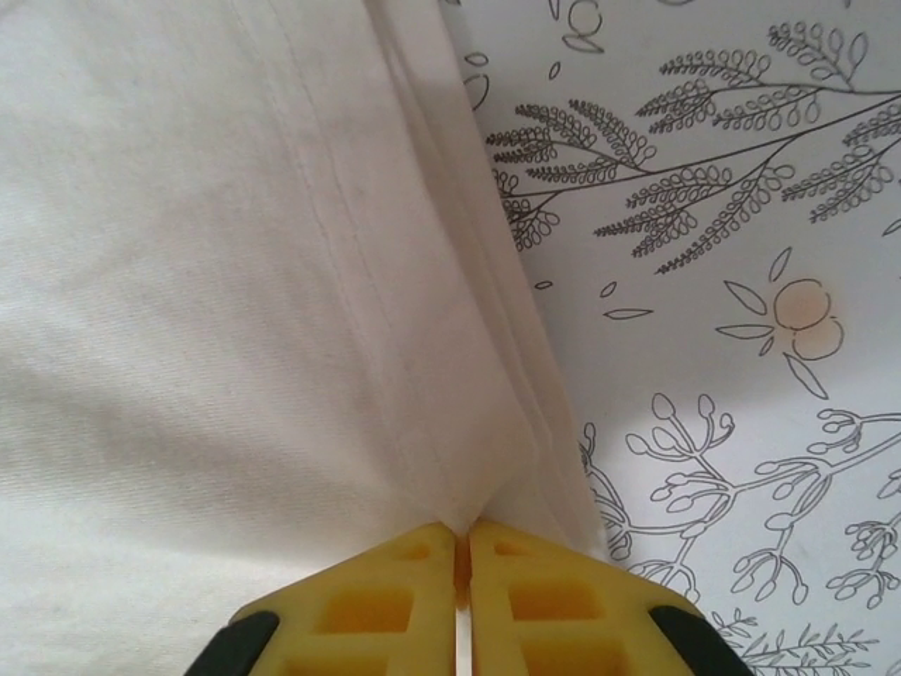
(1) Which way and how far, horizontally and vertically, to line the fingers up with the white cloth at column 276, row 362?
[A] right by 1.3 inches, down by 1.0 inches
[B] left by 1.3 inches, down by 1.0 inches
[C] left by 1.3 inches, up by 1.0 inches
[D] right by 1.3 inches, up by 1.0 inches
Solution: C
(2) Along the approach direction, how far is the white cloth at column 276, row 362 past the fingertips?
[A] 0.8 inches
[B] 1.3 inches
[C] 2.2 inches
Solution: A
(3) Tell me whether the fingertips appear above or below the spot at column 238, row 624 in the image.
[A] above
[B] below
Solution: A
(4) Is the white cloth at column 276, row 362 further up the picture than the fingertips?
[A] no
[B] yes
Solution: B
